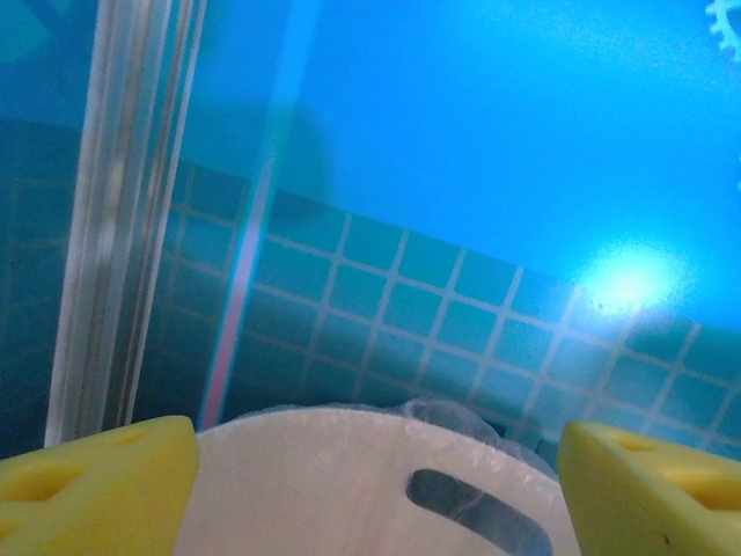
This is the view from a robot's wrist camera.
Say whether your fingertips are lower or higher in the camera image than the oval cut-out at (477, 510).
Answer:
Higher.
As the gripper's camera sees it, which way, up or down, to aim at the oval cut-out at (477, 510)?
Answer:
Down.
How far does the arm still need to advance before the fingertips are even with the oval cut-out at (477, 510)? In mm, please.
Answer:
~107 millimetres.
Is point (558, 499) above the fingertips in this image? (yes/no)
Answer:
No.
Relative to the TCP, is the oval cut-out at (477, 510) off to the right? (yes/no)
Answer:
Yes.
